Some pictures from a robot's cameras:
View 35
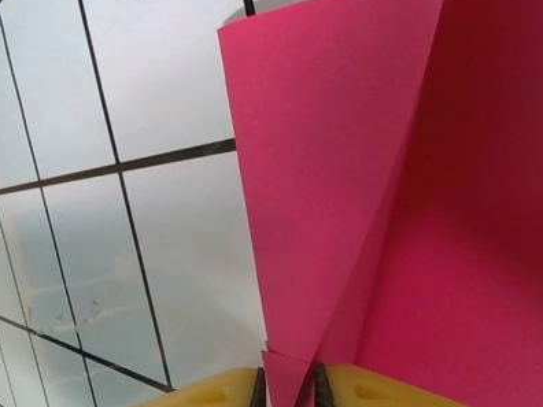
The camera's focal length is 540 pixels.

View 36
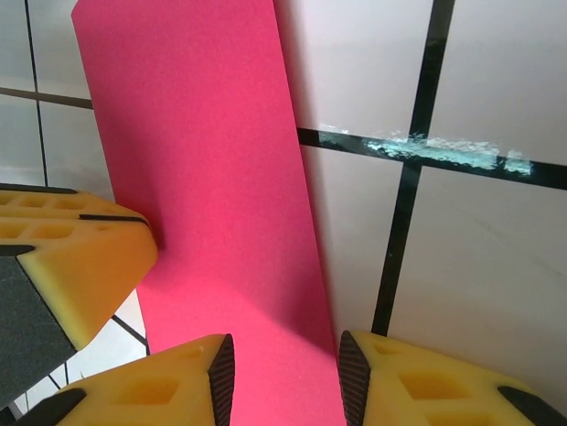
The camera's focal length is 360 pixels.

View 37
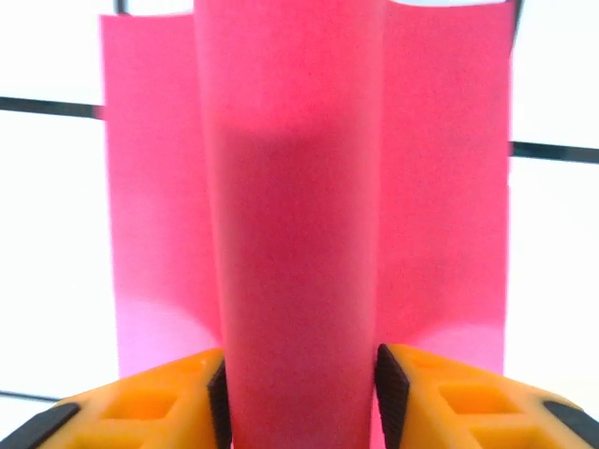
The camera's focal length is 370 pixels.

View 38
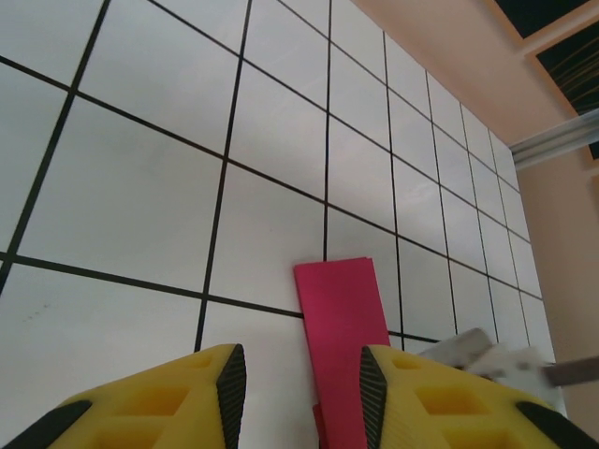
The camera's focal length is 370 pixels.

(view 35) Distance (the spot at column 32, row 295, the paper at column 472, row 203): 327 mm
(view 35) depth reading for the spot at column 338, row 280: 145 mm
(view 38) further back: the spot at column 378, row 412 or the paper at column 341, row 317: the paper at column 341, row 317
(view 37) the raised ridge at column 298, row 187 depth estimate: 63 mm
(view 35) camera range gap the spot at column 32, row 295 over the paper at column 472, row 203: 251 mm
